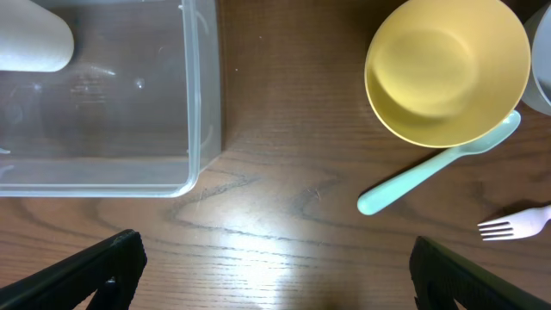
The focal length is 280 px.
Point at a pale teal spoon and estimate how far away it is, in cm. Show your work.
Position in the image: (430, 168)
Edges: (358, 208), (521, 118)
Size in pixels = sqrt((521 - 358)^2 + (208 - 118)^2) = 186 px
Real size ≈ 16.4 cm
Depth = focal length * real size / size in pixels = 280 * 16.4 / 186 = 24.7 cm
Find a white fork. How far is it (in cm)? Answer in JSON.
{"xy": [516, 226], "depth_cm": 25.8}
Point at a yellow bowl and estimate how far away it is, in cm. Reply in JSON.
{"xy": [446, 70], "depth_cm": 25.1}
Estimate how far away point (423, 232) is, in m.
0.276
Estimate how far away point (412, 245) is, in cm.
27.9
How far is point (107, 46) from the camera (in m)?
0.286
